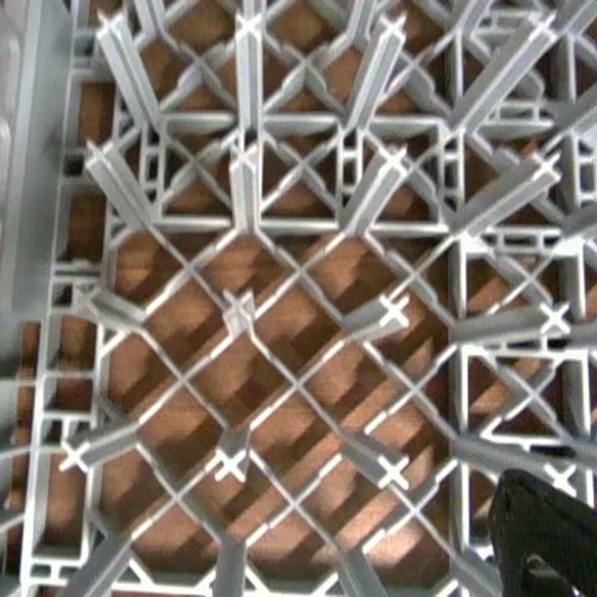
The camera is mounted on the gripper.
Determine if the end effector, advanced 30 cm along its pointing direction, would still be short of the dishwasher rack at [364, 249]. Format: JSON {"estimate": false}
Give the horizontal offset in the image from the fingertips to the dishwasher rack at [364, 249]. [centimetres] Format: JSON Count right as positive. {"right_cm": 7.1}
